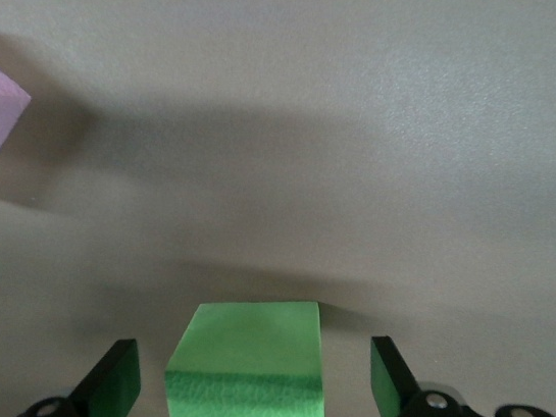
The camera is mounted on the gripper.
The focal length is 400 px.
### distance camera the spot at pixel <199, 29>
Use cm. Digits only.
17

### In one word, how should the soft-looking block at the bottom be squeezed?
Gently

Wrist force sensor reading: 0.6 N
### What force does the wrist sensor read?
0.6 N

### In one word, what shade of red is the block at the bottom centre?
Green

### Please compute the straight-line distance between the green cube at <247, 371> and the spot at pixel <411, 310>. Use cm. Digits only.
9

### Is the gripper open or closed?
It is open

### How far away does the green cube at <247, 371> sit from the point where this was shot? Use cm. Digits only.
14

